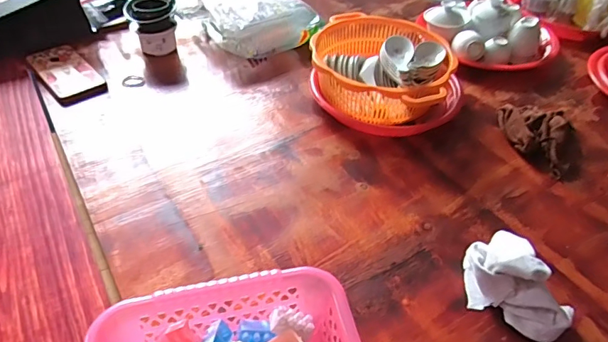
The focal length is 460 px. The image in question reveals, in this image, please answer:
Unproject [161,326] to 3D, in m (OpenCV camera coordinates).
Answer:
(-0.127, 0.138, 0.411)

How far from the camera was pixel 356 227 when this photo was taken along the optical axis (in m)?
0.561

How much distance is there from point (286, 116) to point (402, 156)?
186 millimetres

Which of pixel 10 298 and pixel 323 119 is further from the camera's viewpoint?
pixel 323 119

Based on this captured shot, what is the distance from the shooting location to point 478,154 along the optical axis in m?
0.660

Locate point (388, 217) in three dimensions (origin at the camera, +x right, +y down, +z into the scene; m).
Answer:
(0.104, 0.058, 0.572)

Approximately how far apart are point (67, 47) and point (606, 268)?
2.881 feet

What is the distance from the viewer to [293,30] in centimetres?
84.7

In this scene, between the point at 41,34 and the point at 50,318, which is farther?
the point at 41,34

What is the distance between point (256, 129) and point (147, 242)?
23.6 centimetres

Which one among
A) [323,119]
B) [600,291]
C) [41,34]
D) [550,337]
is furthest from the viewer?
[41,34]

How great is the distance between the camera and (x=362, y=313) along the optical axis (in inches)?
18.80

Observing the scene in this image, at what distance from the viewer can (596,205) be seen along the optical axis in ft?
1.913

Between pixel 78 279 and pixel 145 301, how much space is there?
0.143 m

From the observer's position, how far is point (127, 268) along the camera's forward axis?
1.684ft

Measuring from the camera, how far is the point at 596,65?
0.794 meters

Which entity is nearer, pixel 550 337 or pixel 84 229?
pixel 550 337

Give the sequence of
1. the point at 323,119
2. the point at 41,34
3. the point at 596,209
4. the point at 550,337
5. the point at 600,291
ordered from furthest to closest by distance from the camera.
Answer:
the point at 41,34, the point at 323,119, the point at 596,209, the point at 600,291, the point at 550,337

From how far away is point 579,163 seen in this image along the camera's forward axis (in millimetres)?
653

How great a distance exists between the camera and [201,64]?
0.856 m

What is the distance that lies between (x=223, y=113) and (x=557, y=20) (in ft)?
2.309

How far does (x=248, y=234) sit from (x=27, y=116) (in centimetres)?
40.2

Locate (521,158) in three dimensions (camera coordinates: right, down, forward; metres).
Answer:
(0.308, -0.017, 0.650)
